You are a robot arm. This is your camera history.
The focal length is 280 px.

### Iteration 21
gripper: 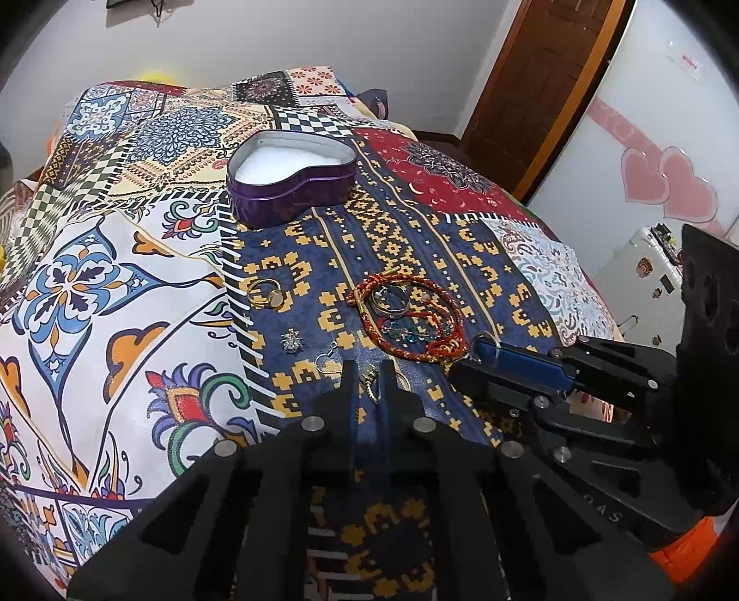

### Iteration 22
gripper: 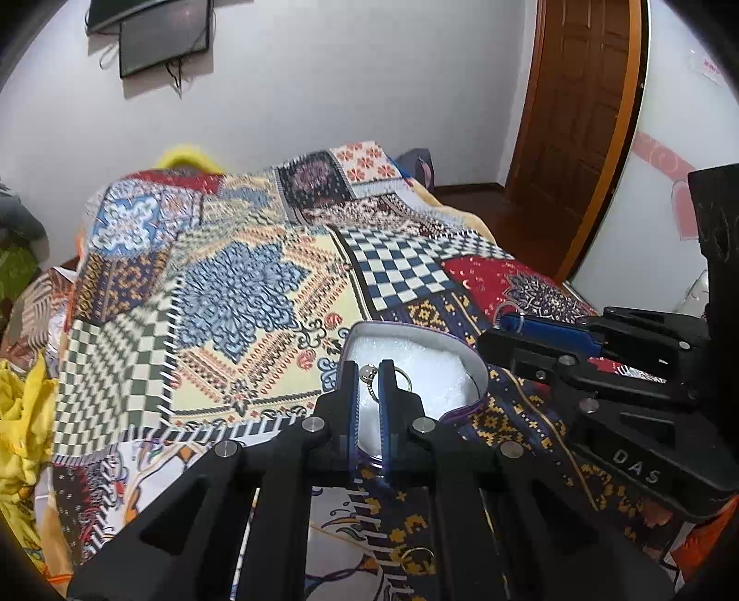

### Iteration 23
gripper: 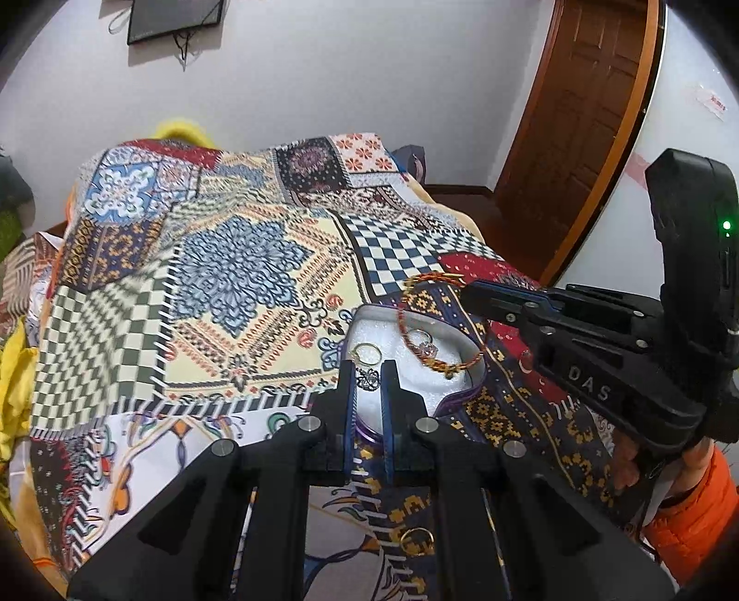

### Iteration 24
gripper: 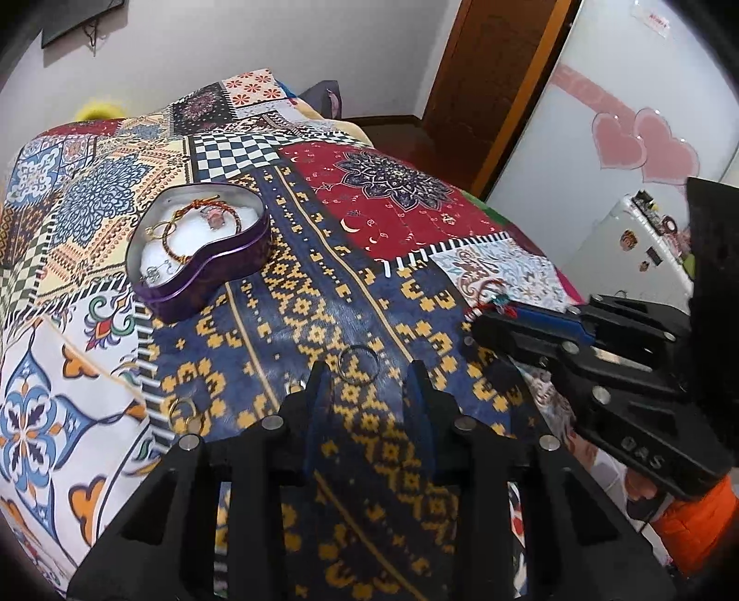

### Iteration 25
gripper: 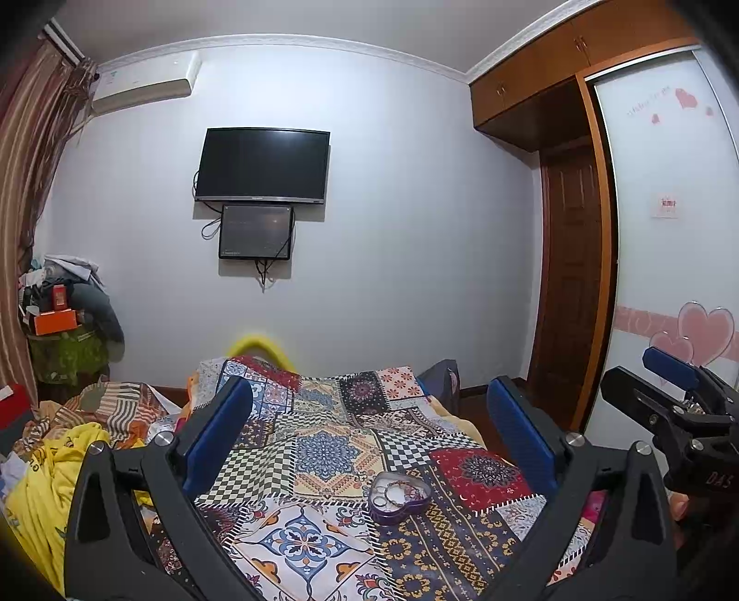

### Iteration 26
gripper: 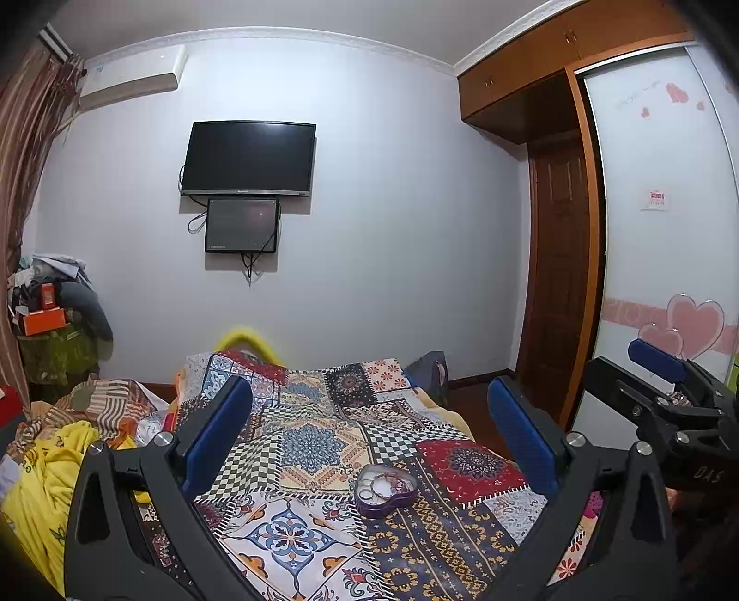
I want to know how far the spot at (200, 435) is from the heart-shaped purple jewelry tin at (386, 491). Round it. 40 centimetres.
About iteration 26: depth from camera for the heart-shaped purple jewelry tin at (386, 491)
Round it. 37 centimetres.
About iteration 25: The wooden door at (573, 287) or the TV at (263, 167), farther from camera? The wooden door.
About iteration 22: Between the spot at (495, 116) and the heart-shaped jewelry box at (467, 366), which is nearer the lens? The heart-shaped jewelry box at (467, 366).
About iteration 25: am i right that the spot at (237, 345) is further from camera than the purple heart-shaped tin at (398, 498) Yes.
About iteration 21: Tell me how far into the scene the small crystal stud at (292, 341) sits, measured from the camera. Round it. 13 centimetres.
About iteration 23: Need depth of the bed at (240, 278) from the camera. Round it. 22 centimetres.
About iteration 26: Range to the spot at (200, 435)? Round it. 8 centimetres.
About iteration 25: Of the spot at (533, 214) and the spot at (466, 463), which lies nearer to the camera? The spot at (466, 463).
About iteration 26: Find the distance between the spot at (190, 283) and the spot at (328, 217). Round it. 87 centimetres.
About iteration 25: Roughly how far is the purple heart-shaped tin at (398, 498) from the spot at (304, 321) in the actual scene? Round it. 131 centimetres.
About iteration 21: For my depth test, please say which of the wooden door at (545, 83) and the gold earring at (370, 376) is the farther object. The wooden door.
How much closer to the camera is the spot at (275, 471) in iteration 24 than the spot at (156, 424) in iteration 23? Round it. 6 centimetres.
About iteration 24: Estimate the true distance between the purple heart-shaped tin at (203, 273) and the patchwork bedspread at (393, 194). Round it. 17 centimetres.
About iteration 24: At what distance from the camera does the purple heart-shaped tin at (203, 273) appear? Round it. 14 centimetres.
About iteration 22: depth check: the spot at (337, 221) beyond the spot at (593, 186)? No.
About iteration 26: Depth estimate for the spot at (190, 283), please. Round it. 135 centimetres.
